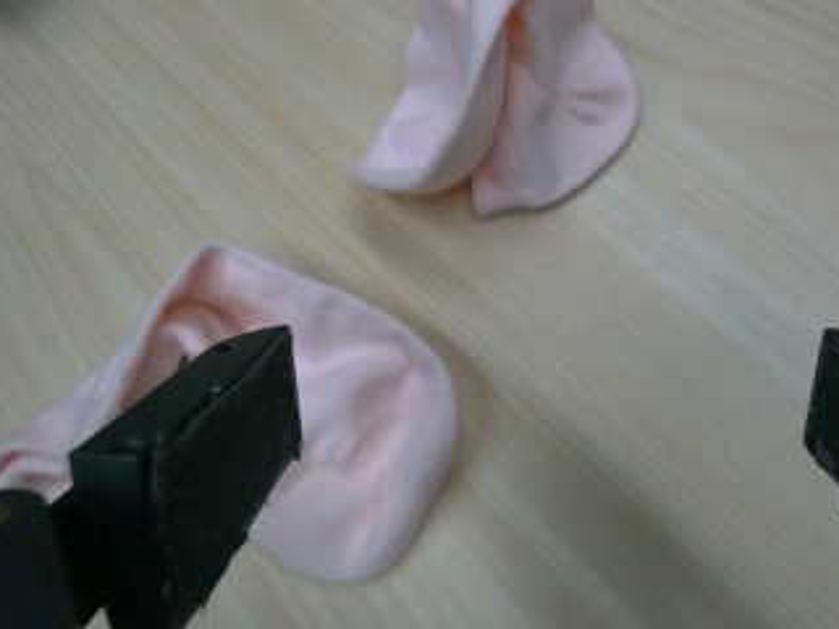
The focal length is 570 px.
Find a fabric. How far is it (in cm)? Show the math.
Location: (512, 116)
Edge pixels: (397, 107), (638, 107)
Size in the image = 638 - 397 = 241 px
Physical size ≈ 8.3 cm
Depth = focal length · physical size / size in the image = 570 · 8.3 / 241 = 19.6 cm
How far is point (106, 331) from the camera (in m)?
0.194
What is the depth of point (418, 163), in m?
0.191
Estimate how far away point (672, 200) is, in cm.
17.9
